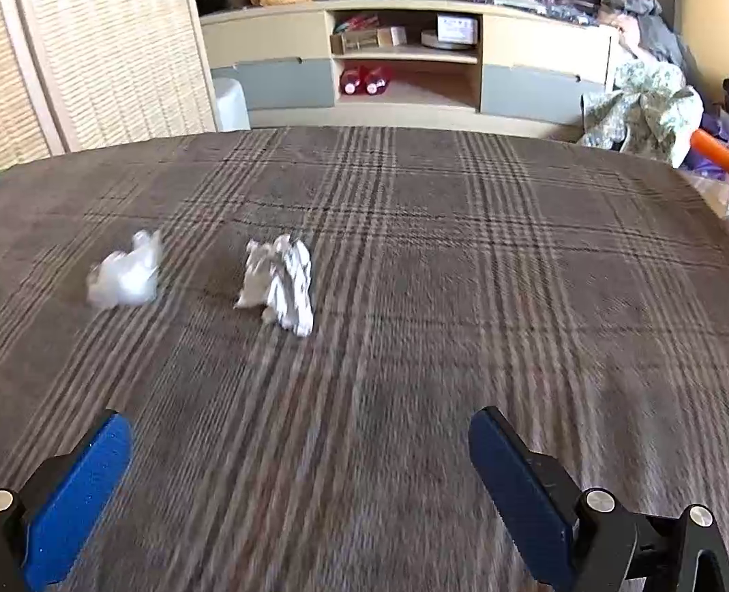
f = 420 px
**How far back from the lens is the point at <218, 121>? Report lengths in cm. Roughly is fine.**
101 centimeters

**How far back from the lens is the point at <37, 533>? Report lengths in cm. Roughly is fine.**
5 centimeters

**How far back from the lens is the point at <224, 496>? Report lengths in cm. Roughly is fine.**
16 centimeters

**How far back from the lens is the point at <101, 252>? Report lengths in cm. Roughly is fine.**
29 centimeters

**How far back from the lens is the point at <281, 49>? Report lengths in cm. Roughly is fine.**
122 centimeters

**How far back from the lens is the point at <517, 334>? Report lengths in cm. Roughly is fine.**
22 centimeters

